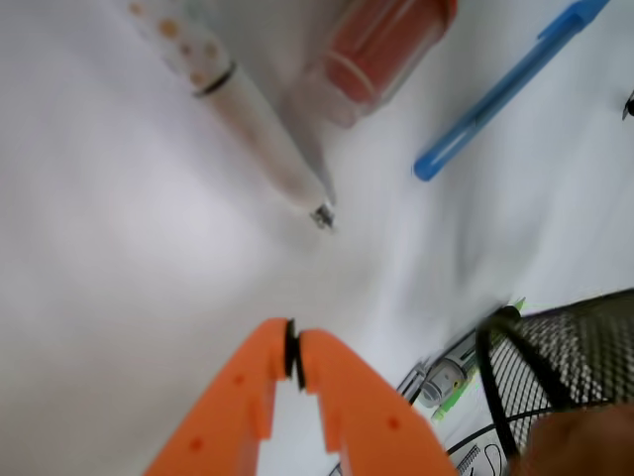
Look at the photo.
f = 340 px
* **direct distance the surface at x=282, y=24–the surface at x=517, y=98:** 0.128 meters
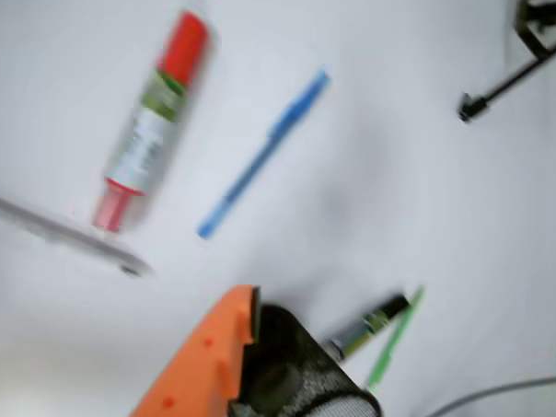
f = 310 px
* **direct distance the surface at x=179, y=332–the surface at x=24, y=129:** 0.162 meters
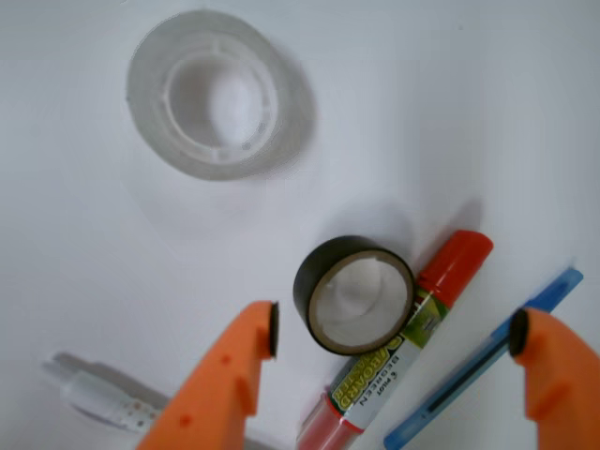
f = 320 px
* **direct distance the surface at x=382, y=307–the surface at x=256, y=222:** 0.069 meters
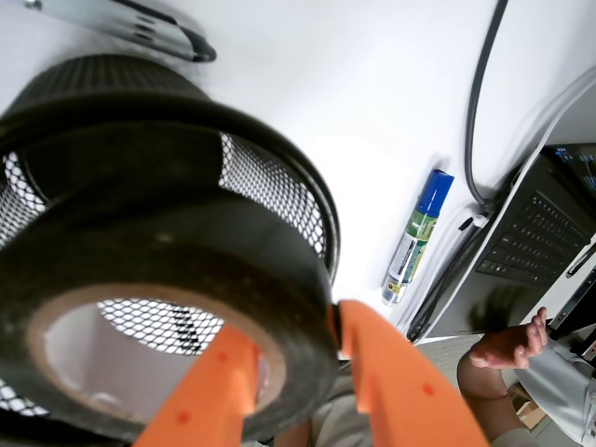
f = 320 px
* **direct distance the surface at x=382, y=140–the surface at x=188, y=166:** 0.130 meters
